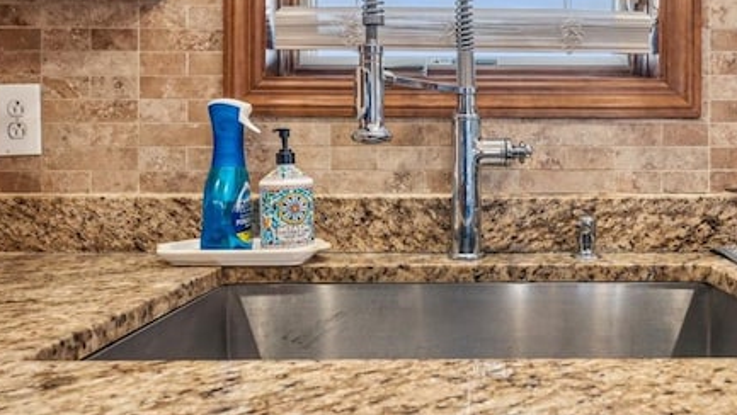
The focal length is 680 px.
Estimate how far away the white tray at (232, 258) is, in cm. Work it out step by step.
Opposite edges: (156, 250), (330, 248)
Actual size ≈ 26.3 cm
Size in pixels = √((330 − 156)² + (250 − 248)²) = 174 px
Depth = focal length × actual size / size in pixels = 680 × 26.3 / 174 = 102.8 cm
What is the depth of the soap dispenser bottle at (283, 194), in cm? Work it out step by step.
Opposite edges: (286, 127), (286, 246)
Actual size ≈ 18.4 cm
Size in pixels = 246 − 127 = 119 px
Depth = focal length × actual size / size in pixels = 680 × 18.4 / 119 = 105.1 cm
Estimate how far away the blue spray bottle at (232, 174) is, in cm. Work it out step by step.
Opposite edges: (232, 99), (225, 249)
Actual size ≈ 23.6 cm
Size in pixels = √((232 − 225)² + (249 − 99)²) = 150 px
Depth = focal length × actual size / size in pixels = 680 × 23.6 / 150 = 107.0 cm
